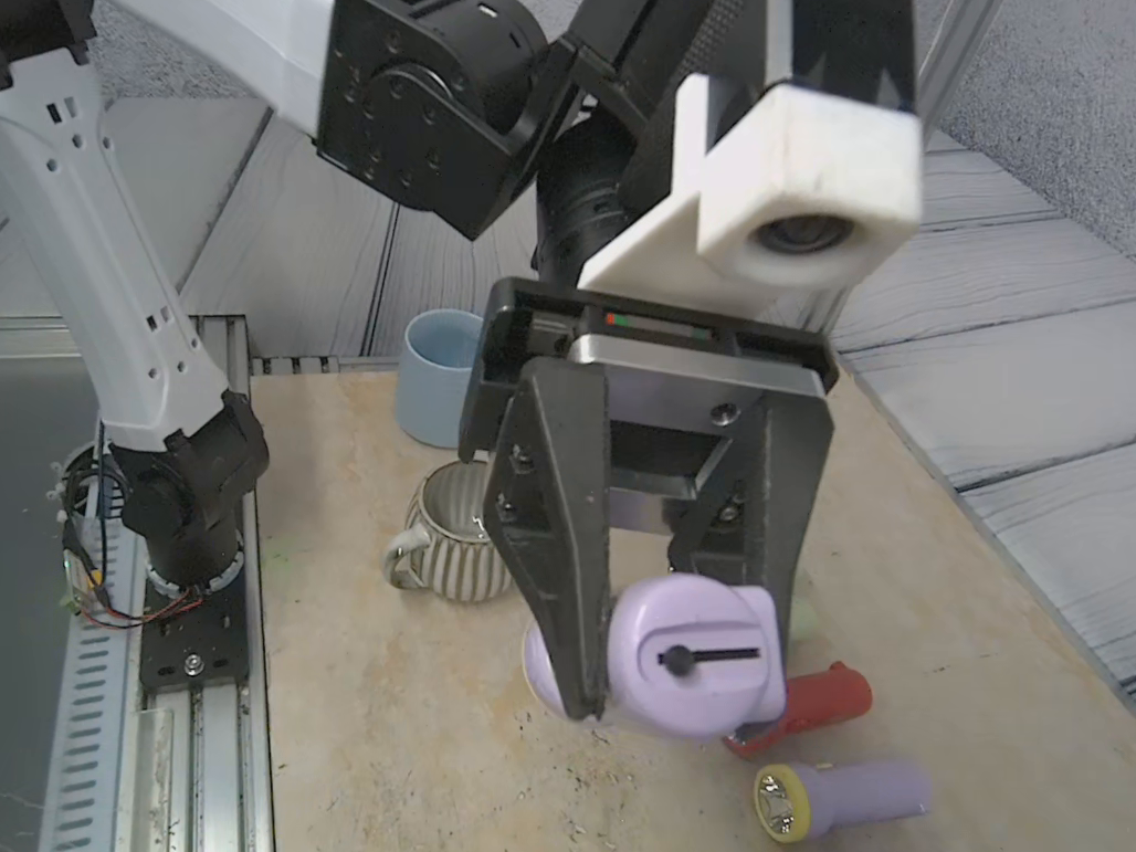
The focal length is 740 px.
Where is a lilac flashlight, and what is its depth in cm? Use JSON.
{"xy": [743, 697], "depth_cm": 16.0}
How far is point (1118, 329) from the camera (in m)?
0.674
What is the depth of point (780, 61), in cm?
14.0
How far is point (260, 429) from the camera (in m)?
0.496
